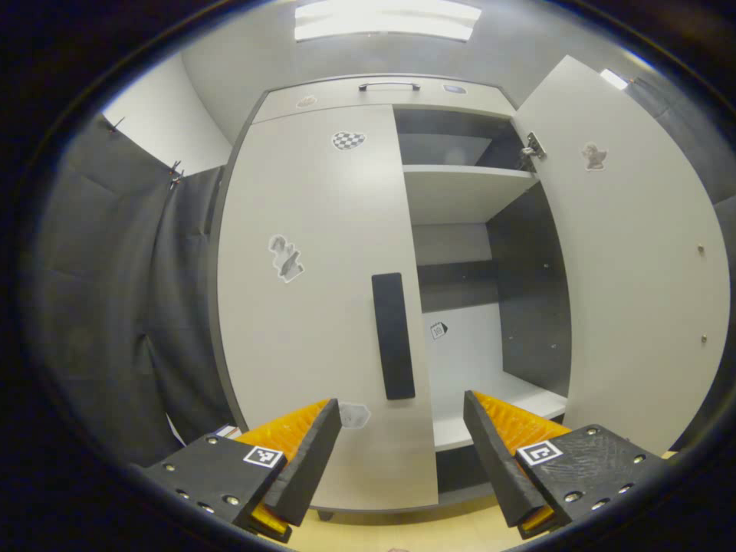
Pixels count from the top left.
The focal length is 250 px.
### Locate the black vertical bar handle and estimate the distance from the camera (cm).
392,335, 25.2 centimeters

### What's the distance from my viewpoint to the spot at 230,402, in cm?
Estimated at 28.1 centimeters.

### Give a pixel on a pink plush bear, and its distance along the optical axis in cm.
I don't see any pink plush bear in this image.

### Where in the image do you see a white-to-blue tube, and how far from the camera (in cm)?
There isn't a white-to-blue tube in this view.

